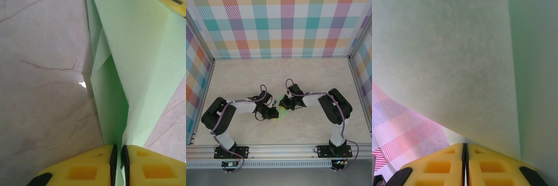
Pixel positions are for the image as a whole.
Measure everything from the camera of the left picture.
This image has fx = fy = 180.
Input: Give the up/down error between the gripper's forward axis and the paper at (138,45), measured in the wrist camera view. A rough figure will do.
Output: 2 in up.
